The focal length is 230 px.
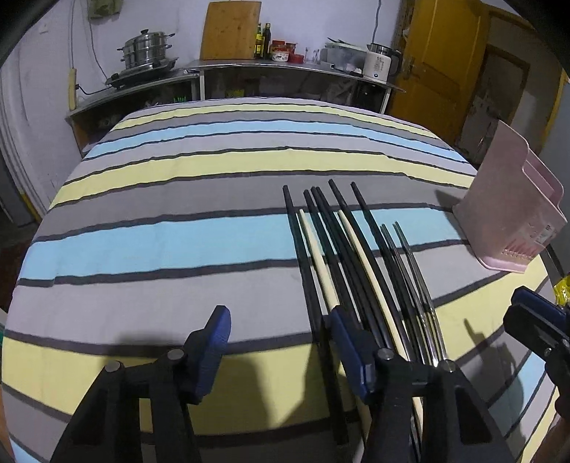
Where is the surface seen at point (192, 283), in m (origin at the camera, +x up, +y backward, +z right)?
(-0.032, -0.130, -0.058)

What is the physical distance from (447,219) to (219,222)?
24.3 centimetres

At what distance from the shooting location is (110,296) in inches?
4.41

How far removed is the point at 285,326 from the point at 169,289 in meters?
0.075

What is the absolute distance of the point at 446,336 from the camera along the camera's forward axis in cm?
11.9

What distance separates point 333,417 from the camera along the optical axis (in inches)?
3.37

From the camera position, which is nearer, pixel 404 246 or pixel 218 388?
pixel 218 388

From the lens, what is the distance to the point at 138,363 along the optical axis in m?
0.090

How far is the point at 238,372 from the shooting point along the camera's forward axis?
0.098 metres

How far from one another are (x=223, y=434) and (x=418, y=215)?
0.799 ft

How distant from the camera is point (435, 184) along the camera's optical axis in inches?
10.28

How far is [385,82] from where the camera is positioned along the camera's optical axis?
3.213ft

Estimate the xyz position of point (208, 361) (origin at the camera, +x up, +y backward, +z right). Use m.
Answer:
(-0.051, -0.074, -0.031)

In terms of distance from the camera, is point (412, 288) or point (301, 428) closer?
point (301, 428)

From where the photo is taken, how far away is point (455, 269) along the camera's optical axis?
162 millimetres

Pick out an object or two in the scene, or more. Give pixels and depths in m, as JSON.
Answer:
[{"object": "table", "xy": [156, 237], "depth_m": 0.149}, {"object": "chopsticks", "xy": [343, 259], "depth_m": 0.155}]

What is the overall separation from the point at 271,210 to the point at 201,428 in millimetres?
159

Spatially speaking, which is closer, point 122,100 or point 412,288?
point 412,288
